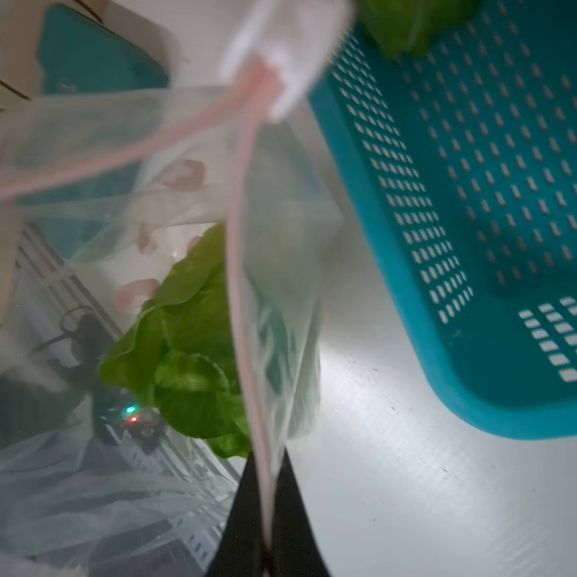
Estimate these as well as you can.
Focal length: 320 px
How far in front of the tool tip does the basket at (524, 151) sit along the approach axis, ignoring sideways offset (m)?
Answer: Estimated 0.166 m.
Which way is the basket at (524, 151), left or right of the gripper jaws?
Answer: Hmm, right.
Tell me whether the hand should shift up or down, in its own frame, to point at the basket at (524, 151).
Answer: It's up in the gripper's frame.
